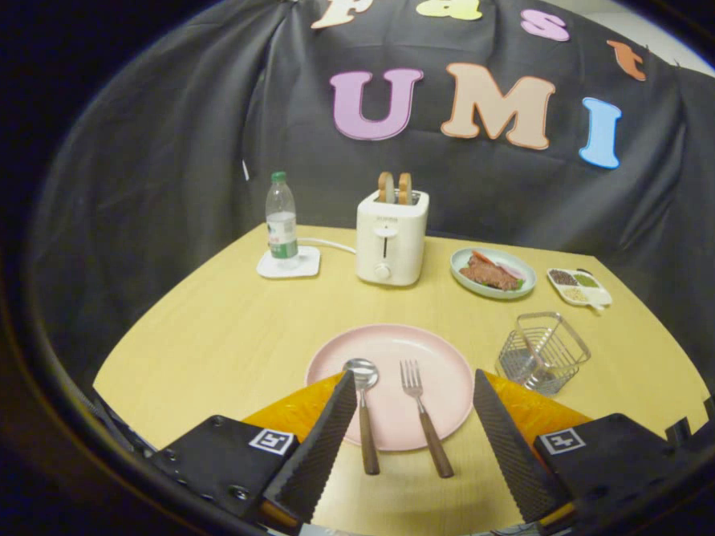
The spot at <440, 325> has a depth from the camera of 39.9 centimeters.
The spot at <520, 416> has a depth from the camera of 7.6 centimeters.
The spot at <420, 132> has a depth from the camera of 66.1 centimeters.
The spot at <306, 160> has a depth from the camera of 78.8 centimeters.
